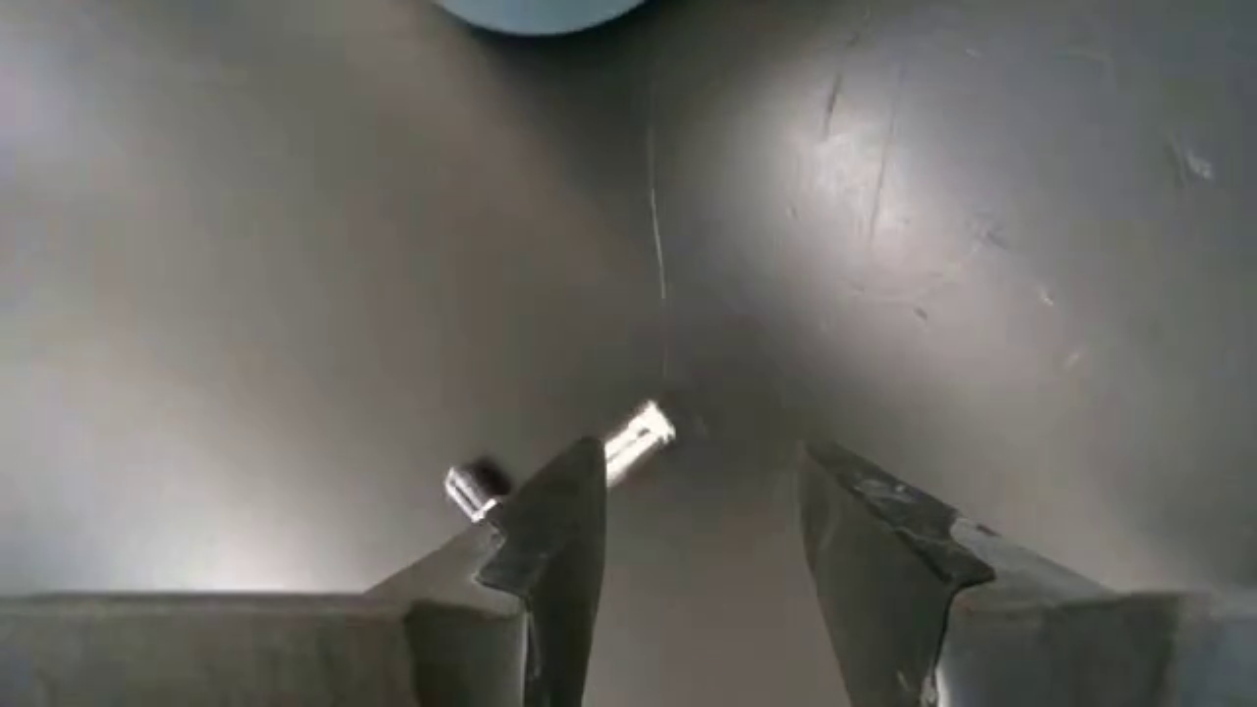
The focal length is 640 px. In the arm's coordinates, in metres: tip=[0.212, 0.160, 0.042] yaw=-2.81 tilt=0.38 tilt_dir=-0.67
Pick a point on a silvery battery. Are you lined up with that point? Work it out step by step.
Silvery battery: at (633, 440)
Spot straight below the gripper: (721, 426)
Offset right in the image ≈ -0.021 m
Offset up in the image ≈ -0.003 m
Image right, in the arm's axes = (cos(yaw), sin(yaw)) = (cos(-2.81), sin(-2.81)) = (-0.946, -0.326)
Image up, in the arm's axes = (-sin(yaw), cos(yaw)) = (0.326, -0.946)
Move = offset right · image right + offset up · image up = -0.021 · (-0.946, -0.326) + (-0.003) · (0.326, -0.946) = (0.019, 0.010) m
Target = tip + move = (0.212, 0.160) + (0.019, 0.010) = (0.231, 0.170) m
Distance to move = √(0.019² + 0.010²) = 0.021 m
Lined up (within 0.02 m)? 0.021 ≥ 0.02, so no
